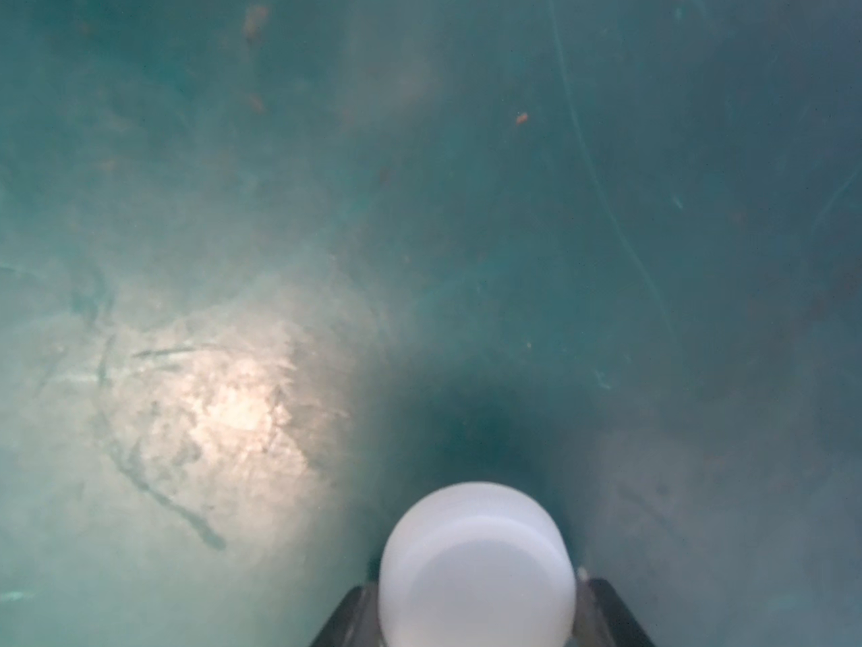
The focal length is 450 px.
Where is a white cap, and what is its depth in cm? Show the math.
Pixel: (477, 570)
Edges: (378, 591), (575, 591)
Size in pixels = 575 − 378 = 197 px
Real size ≈ 3.9 cm
Distance = focal length × real size ÷ size in pixels = 450 × 3.9 ÷ 197 = 8.9 cm
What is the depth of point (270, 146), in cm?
8.3
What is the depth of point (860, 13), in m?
0.089
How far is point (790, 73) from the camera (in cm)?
9.0
